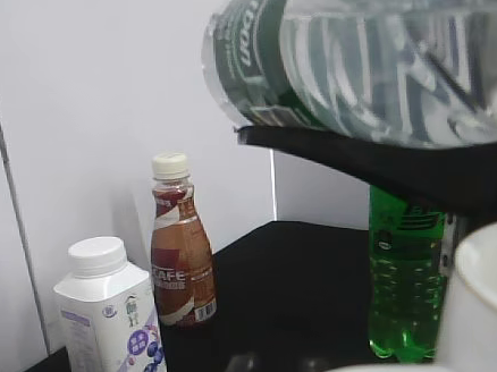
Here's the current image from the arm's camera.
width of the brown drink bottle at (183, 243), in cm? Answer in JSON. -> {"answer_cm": 5.2}
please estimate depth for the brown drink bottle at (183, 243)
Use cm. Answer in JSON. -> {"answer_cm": 50.9}
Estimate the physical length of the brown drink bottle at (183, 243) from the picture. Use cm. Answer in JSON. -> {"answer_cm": 16.0}
